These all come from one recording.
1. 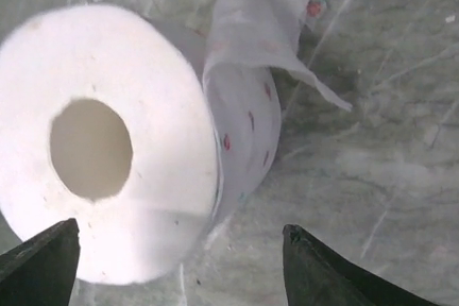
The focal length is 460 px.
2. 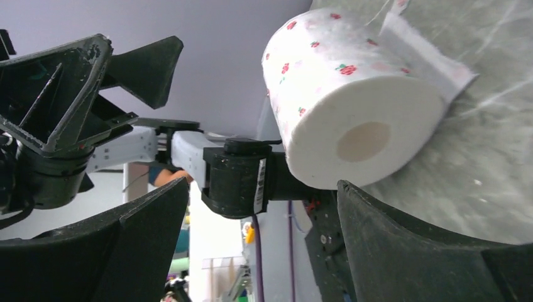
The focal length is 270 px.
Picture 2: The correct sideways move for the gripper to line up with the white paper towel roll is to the right.
